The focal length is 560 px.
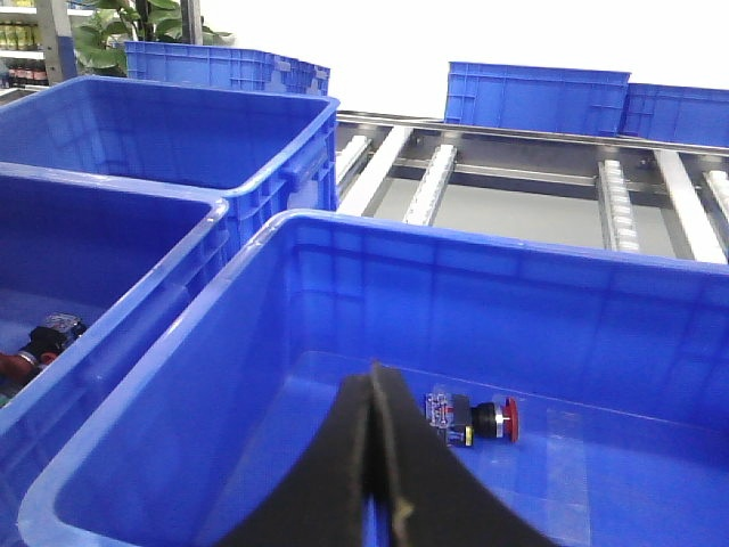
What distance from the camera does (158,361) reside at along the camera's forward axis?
340 millimetres

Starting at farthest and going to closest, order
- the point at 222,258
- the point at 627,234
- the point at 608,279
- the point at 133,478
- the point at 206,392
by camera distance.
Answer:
the point at 627,234 → the point at 222,258 → the point at 608,279 → the point at 206,392 → the point at 133,478

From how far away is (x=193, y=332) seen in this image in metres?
0.368

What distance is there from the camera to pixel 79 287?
630mm

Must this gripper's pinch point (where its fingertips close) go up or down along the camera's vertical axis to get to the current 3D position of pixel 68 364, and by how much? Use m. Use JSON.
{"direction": "down", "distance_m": 0.031}

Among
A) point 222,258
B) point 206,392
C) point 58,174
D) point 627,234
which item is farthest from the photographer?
point 627,234

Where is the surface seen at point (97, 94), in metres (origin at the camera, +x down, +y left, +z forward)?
(-0.259, 0.411, 0.882)

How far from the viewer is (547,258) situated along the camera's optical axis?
0.448 m

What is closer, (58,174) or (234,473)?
(234,473)

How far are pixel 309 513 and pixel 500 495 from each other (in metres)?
0.425

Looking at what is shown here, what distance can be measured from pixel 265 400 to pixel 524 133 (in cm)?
80.4

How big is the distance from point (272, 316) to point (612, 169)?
772 millimetres

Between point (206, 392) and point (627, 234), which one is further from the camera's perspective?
point (627, 234)

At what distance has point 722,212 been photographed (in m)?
0.891

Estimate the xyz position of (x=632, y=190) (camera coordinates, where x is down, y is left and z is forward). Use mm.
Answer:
(-128, -500, 1040)

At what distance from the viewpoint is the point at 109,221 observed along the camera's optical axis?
1.853 feet

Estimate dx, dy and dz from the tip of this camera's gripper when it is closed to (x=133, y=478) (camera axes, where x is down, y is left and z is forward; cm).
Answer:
(9.3, 13.3, 20.7)

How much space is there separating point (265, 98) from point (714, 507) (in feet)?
2.275

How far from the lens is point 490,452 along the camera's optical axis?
47.7 cm

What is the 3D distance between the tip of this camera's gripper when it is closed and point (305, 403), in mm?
421

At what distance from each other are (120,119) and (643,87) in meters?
1.428

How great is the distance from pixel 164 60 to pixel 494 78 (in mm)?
941

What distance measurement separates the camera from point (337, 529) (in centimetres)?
6.4

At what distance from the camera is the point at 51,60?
4.915 ft

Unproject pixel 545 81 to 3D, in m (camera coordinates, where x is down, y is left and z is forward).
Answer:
(-0.439, -0.452, 1.388)

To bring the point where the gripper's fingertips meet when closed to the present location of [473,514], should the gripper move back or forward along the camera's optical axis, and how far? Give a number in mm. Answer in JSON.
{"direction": "back", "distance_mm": 50}

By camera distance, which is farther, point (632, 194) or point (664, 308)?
point (632, 194)
